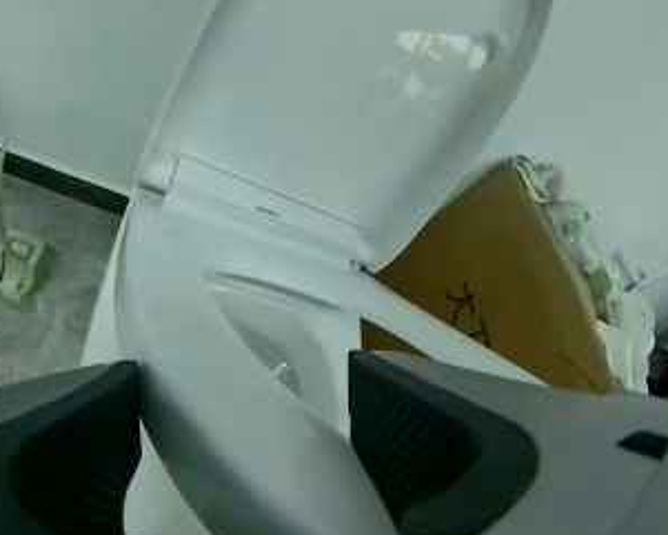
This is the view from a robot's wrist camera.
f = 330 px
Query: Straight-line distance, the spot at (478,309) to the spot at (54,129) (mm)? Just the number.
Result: 996
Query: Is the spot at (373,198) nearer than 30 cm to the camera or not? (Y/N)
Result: N
